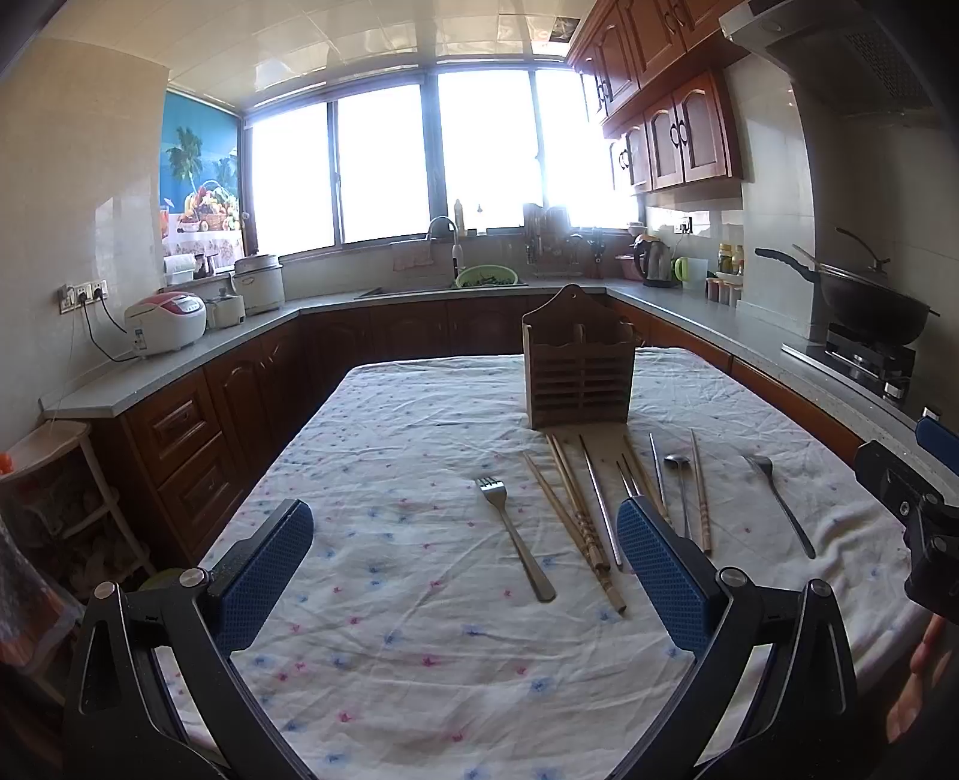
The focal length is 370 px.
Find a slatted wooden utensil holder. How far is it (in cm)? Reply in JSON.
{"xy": [577, 348], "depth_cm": 45.0}
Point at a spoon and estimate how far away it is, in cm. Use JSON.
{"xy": [677, 461], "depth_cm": 37.4}
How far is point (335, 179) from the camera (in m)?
2.016
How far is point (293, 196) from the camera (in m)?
2.063
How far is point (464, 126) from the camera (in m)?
1.892
